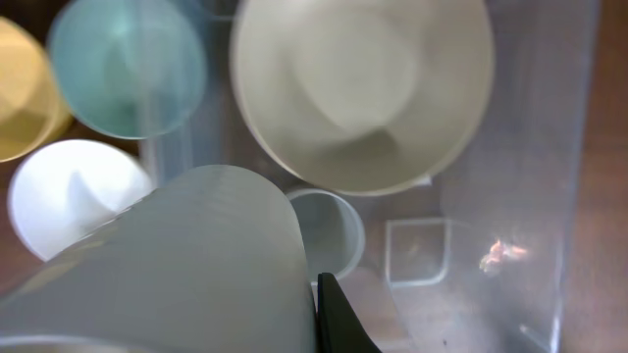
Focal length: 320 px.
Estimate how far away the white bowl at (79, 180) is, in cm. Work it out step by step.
Physical span ≈ 11.5 cm
Edge pixels: (13, 224), (124, 152)
Span in pixels = sqrt((124 - 13)^2 + (224 - 152)^2) = 132 px
Distance from the camera = focal length * physical span / span in pixels = 320 * 11.5 / 132 = 27.9 cm
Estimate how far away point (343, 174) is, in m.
0.273
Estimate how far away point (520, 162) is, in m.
0.348
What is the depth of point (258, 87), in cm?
25.9
